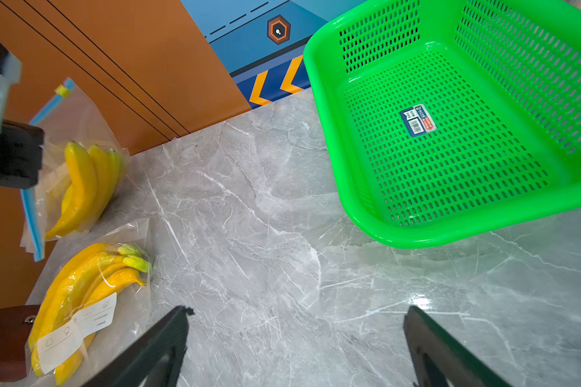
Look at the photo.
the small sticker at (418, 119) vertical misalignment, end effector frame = Up 3.0 centimeters.
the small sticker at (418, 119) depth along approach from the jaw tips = 28.5 centimeters.
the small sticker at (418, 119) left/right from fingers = Right 18.4 centimeters.
